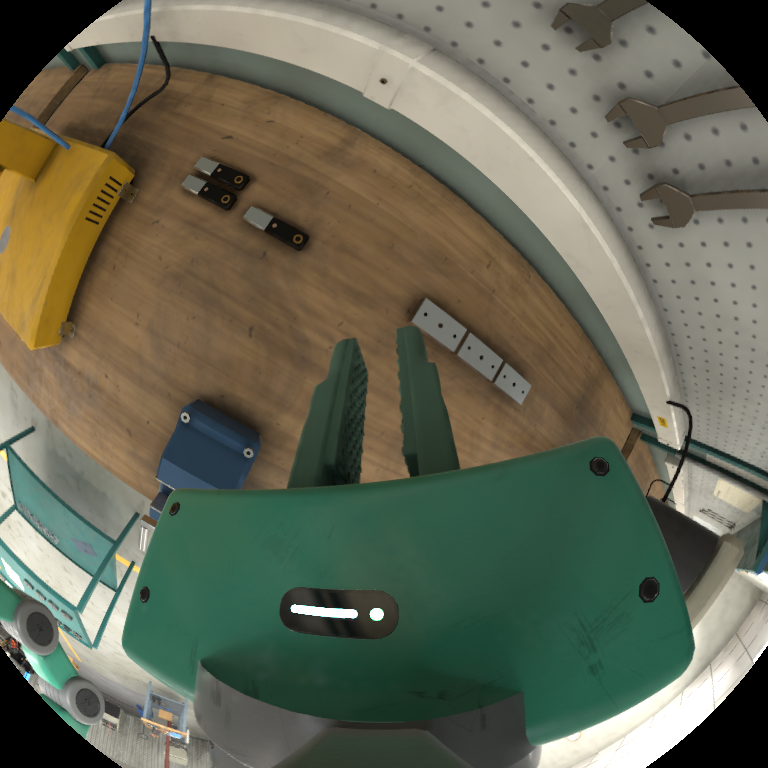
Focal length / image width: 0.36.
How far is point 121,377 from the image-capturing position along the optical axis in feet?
0.971

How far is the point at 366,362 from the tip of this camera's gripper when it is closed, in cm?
25.1

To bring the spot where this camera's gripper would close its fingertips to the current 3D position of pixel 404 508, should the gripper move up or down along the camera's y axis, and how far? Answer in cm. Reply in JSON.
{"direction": "down", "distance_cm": 4.6}

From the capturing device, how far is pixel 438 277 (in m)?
0.393

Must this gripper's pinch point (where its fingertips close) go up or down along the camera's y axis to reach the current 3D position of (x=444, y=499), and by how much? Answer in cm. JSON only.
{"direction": "down", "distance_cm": 4.4}

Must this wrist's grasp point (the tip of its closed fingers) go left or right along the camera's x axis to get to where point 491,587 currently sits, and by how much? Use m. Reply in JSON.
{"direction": "right", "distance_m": 0.016}

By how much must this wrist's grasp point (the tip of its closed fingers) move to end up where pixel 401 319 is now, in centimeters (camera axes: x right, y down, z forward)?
(2.6, -6.8, 24.9)

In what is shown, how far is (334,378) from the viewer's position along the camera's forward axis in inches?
4.01

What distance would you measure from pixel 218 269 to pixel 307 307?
5.50 inches

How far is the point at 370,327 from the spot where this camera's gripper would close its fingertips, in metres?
0.247

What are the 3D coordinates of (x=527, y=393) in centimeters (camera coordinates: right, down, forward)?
(27.3, 1.8, 48.5)

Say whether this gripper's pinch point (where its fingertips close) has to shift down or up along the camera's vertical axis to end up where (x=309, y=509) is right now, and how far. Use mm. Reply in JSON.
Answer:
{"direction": "down", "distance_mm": 48}

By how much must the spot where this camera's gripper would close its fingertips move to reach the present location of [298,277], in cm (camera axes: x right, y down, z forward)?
(-11.3, -11.8, 20.0)

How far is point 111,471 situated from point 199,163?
0.525m

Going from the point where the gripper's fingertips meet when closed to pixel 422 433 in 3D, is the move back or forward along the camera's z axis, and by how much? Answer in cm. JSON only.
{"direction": "back", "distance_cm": 7.2}

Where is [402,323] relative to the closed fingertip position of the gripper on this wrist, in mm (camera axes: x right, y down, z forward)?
(28, -62, 251)

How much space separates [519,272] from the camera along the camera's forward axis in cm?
42.7

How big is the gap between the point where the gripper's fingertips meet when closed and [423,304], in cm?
25.1

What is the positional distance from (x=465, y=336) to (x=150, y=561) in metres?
0.425

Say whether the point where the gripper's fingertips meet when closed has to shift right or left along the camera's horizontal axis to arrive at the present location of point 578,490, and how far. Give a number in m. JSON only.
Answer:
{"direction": "right", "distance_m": 0.034}
